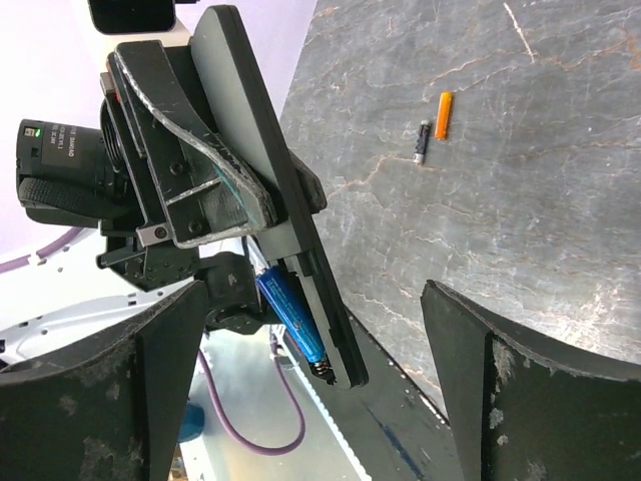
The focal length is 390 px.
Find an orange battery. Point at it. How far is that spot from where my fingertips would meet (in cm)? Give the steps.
Where the fingertips would meet: at (312, 289), depth ≈ 14.9 cm
Orange battery: at (446, 97), depth ≈ 36.4 cm
Ahead = object depth − fingertip depth = 36.4 − 14.9 = 21.5 cm
Right of the fingertips ≈ 12.1 cm
Down from the fingertips ≈ -15.2 cm
Total distance = √(ahead² + right² + down²) = √(21.5² + 12.1² + (-15.2)²) = 29.0 cm
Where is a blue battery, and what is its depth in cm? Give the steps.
Location: (272, 285)
Edge pixels: (264, 272), (322, 358)
Size in pixels = √((322 − 264)² + (358 − 272)²) = 104 px
Real size ≈ 4.2 cm
Depth = focal length × real size / size in pixels = 390 × 4.2 / 104 = 15.8 cm
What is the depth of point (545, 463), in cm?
7.4
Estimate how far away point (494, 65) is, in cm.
33.4
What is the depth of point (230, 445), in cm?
67.5
